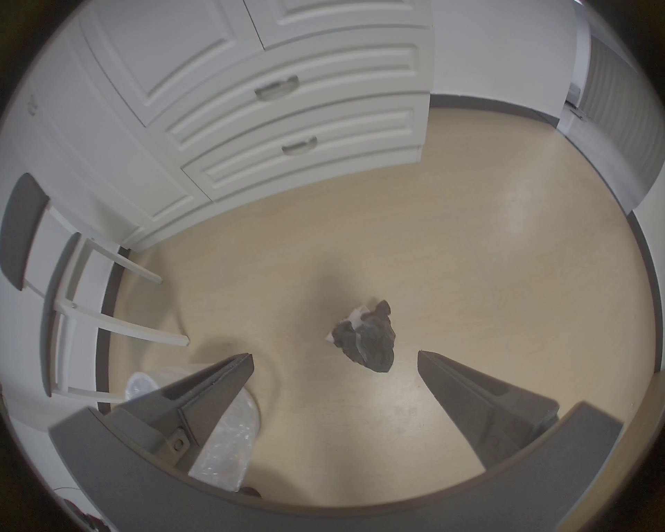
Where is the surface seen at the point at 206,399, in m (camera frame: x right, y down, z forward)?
(-0.046, 0.049, 0.048)

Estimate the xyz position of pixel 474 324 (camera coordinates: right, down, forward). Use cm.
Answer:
(31.8, 12.8, 32.9)

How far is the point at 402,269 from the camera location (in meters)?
0.42

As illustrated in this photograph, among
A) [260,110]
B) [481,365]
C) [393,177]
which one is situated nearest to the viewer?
[481,365]

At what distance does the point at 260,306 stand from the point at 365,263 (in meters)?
0.30

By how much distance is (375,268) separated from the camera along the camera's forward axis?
1.426 feet

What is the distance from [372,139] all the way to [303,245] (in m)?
0.39

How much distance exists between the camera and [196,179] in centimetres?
49.3

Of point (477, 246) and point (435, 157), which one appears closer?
point (477, 246)

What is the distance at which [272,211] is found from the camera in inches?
23.71

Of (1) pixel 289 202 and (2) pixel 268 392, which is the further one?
(1) pixel 289 202

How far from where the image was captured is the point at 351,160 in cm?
54.6

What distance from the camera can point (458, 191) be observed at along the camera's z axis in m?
0.48

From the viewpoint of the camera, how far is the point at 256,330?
43.2 cm

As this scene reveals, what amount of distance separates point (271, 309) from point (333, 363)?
207mm

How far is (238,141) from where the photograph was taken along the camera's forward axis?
418mm

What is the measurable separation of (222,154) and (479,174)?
2.863ft

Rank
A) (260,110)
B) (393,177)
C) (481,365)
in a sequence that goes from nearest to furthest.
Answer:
(481,365) → (260,110) → (393,177)

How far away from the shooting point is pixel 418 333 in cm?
35.3

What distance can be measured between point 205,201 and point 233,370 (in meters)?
0.76

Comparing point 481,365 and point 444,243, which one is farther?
point 444,243

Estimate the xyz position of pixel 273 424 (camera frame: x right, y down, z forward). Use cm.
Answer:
(-14.0, 37.3, 32.8)

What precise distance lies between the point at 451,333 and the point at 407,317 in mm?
107
